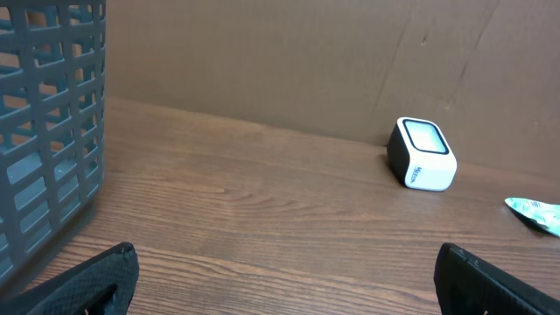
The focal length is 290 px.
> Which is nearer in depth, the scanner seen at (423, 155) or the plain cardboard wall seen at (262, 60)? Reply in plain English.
In the comparison between the scanner seen at (423, 155) and the plain cardboard wall seen at (262, 60), the closer to the camera is the scanner.
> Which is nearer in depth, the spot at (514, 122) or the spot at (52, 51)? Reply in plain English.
In the comparison between the spot at (514, 122) and the spot at (52, 51), the closer to the camera is the spot at (52, 51).
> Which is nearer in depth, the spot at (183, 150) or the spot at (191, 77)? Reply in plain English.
In the comparison between the spot at (183, 150) and the spot at (191, 77), the closer to the camera is the spot at (183, 150).
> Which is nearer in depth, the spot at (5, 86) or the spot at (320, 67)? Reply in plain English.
In the comparison between the spot at (5, 86) and the spot at (320, 67), the closer to the camera is the spot at (5, 86).
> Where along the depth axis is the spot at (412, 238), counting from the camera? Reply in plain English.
The camera's distance to the spot at (412, 238) comes out to 38.4 cm.
